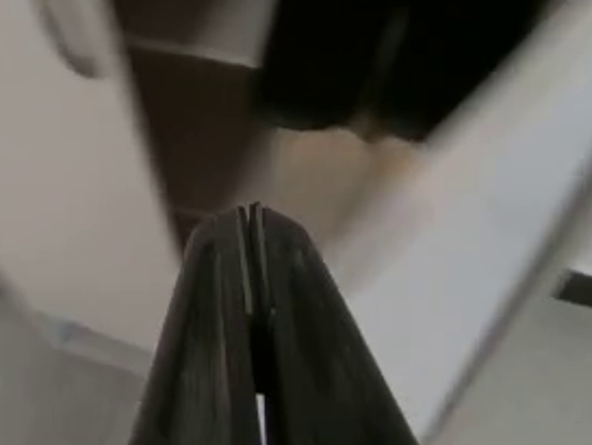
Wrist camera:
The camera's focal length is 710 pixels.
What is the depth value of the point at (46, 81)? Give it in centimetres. Roughly 47.1 cm.
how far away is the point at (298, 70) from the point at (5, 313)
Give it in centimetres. Around 80.6 cm, point to point.
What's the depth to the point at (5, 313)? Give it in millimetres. The camera is 1101 mm from the point at (5, 313).
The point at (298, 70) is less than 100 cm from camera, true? yes
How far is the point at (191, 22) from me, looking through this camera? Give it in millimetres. I'd estimate 547 mm.
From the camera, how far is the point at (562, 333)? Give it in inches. Close to 42.1 in.
